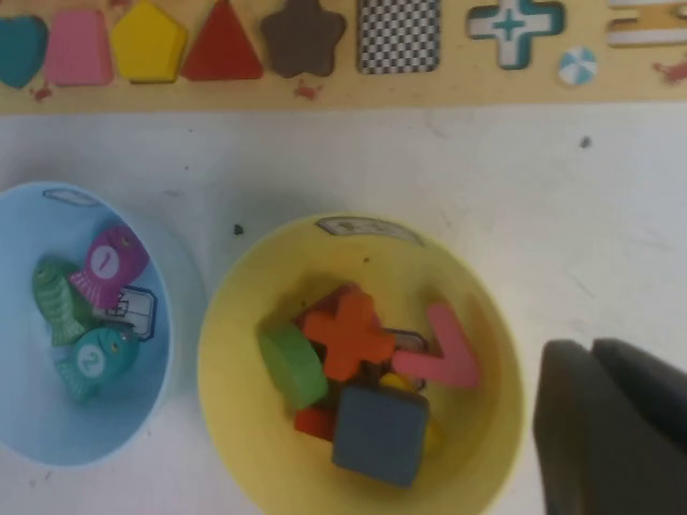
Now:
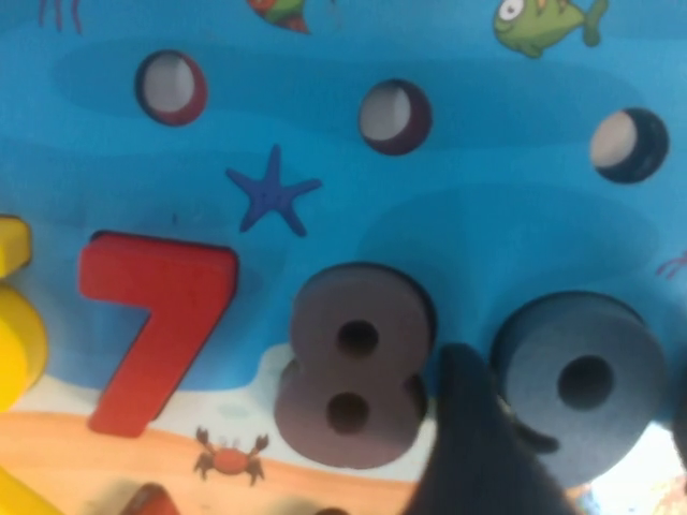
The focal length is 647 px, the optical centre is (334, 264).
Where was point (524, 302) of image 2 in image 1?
out of view
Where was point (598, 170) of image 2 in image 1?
out of view
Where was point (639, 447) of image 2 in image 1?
out of view
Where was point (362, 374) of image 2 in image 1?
out of view
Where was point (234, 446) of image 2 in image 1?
out of view
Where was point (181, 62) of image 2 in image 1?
out of view
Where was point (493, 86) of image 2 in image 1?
out of view
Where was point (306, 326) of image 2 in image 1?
out of view
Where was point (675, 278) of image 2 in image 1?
out of view
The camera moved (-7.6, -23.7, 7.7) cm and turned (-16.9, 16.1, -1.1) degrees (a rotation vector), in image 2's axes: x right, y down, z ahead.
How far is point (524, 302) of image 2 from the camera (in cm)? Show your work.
Same point in image 1: out of view, so can't triangulate
Estimated depth ≈ 11.8 cm
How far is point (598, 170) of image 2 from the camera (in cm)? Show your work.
Same point in image 1: out of view, so can't triangulate
Estimated depth ≈ 11.2 cm
